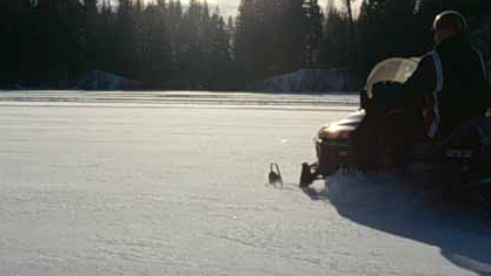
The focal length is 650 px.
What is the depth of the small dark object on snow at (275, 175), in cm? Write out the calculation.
Edges: (270, 163), (276, 185)
Actual span ≈ 25.0 cm
Span in pixels = √((276 − 270)² + (185 − 163)²) = 23 px
Distance = focal length × actual span ÷ span in pixels = 650 × 25.0 ÷ 23 = 706.5 cm
